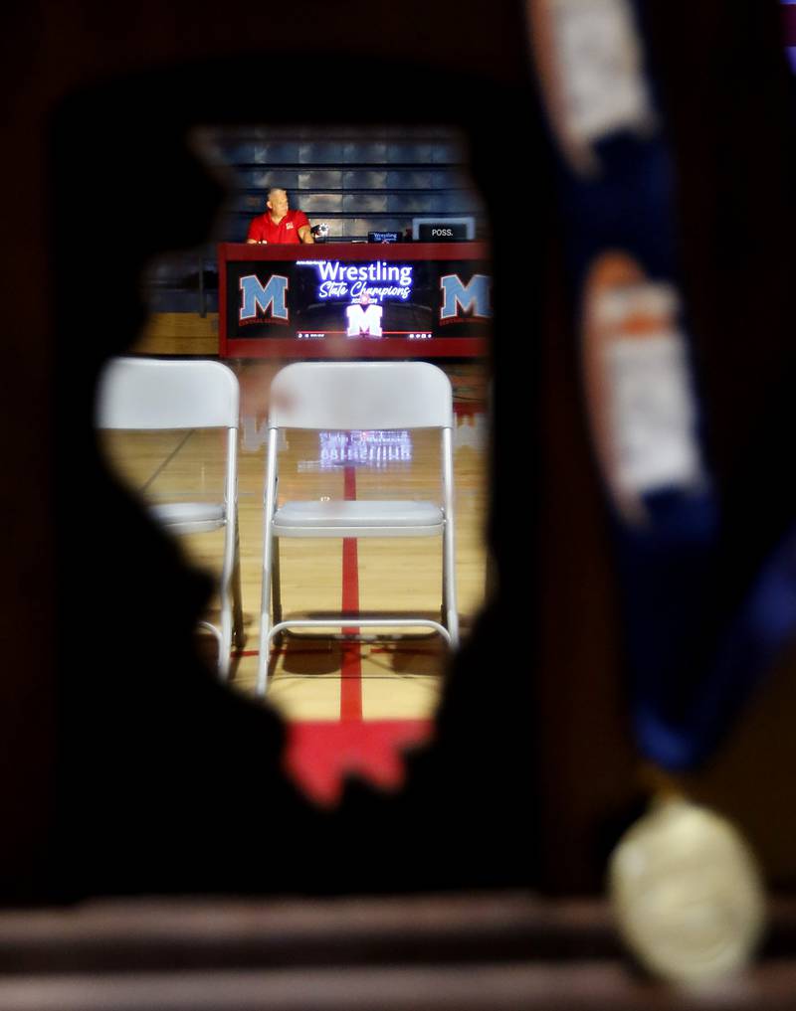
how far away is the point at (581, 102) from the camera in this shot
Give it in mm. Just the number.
2468
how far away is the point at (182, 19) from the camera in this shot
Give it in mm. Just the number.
2550
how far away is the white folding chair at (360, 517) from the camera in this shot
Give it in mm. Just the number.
3409
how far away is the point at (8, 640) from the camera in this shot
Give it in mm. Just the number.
2609
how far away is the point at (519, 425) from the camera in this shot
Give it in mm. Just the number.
2606
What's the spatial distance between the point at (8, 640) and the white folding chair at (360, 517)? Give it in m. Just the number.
1.012
